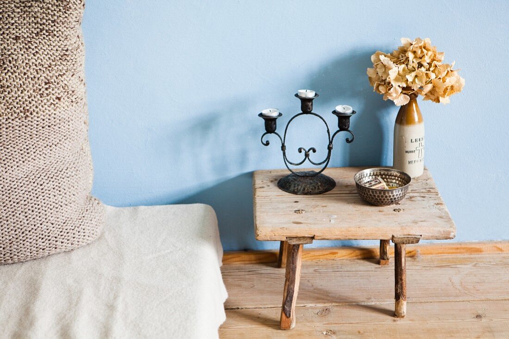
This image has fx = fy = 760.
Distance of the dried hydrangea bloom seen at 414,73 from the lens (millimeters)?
1672 millimeters

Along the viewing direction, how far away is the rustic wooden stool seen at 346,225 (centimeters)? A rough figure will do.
163 centimeters

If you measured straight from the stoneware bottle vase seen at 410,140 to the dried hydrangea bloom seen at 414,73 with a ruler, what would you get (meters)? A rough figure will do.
0.17 meters

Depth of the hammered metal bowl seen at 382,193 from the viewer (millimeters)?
1660 millimeters

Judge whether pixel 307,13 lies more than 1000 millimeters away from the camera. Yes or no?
yes

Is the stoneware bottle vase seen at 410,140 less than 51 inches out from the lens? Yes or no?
no

